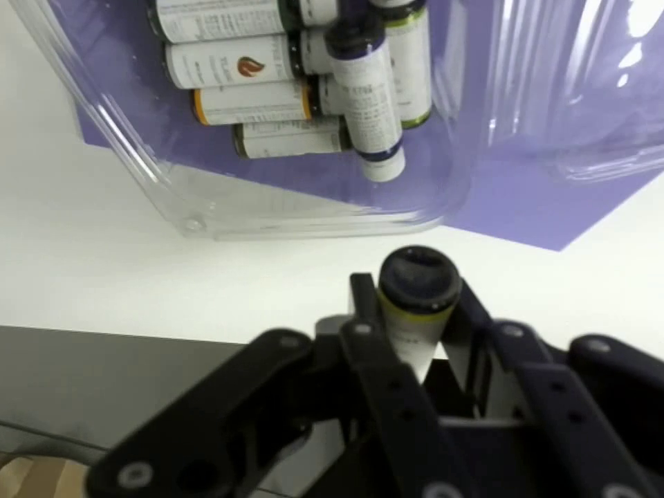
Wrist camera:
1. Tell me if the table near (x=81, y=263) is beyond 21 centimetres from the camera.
yes
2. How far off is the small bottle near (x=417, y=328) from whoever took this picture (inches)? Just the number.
5.7
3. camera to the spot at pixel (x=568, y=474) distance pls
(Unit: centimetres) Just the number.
7.6
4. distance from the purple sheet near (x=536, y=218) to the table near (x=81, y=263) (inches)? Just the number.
14.8
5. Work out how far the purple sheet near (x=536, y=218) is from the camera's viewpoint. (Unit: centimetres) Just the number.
33.7
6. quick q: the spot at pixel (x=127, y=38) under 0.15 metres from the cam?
no
